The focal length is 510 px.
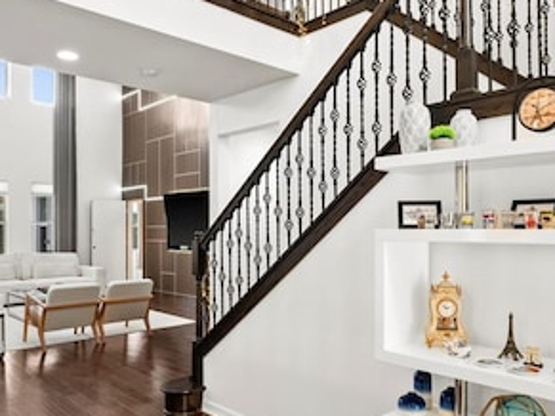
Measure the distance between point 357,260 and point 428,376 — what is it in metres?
0.77

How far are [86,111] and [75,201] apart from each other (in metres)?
2.12

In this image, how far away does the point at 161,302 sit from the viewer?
9431 mm

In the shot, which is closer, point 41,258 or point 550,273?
point 550,273

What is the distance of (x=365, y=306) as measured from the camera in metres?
2.86

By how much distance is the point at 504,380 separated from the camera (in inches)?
73.8

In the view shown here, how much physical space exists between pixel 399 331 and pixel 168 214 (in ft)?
26.8

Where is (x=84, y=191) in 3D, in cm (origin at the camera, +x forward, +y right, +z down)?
(1183, -444, -35)

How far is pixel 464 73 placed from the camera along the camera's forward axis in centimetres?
252

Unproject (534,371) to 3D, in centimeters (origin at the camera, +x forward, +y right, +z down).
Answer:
(192, 100, 64)

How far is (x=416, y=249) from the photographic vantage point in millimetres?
2470

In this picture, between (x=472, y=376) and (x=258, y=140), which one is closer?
(x=472, y=376)

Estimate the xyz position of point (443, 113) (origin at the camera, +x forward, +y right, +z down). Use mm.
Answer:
(2594, 855, -480)

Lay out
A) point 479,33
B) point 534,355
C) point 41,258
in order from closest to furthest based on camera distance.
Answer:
point 534,355, point 479,33, point 41,258

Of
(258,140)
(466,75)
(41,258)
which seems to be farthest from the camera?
(41,258)

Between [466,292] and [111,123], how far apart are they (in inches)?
441

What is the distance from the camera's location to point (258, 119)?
228 inches

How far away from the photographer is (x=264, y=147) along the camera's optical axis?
248 inches

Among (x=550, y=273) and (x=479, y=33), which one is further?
(x=479, y=33)

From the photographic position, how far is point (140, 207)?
11.5 metres

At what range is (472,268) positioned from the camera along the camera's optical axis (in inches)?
94.5

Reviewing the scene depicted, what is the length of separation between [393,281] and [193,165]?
7.88 meters

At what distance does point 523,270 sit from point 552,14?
2.99 metres
